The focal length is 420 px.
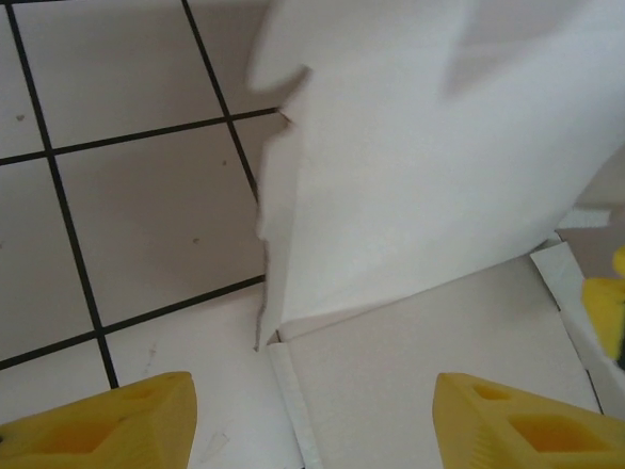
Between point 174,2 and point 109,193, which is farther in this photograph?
point 174,2

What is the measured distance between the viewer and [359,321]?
0.798ft

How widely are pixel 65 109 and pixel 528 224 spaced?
27.2cm

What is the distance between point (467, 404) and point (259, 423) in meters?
0.16

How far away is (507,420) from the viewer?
0.224 ft

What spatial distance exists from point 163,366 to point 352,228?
0.386 feet

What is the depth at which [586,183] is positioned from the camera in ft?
0.77

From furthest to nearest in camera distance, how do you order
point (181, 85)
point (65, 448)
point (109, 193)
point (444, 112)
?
point (181, 85) > point (109, 193) > point (444, 112) > point (65, 448)

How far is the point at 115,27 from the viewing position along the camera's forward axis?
256mm

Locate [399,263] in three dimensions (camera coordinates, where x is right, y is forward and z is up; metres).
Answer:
(0.045, 0.218, -0.015)

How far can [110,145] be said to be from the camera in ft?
0.76

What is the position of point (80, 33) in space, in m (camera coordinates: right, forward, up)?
(-0.138, 0.248, 0.119)

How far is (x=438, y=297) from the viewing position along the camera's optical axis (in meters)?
0.26

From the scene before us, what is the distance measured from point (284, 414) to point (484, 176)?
15.1 centimetres

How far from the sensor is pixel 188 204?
0.23m

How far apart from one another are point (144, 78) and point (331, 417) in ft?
0.73

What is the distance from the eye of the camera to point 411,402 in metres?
0.24

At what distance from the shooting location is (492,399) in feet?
0.25

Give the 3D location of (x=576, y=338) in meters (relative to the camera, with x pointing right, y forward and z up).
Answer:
(0.177, 0.282, -0.070)

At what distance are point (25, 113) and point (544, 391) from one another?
34.5 centimetres

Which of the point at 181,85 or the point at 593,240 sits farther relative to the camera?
the point at 593,240

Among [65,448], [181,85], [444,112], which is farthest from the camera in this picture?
[181,85]
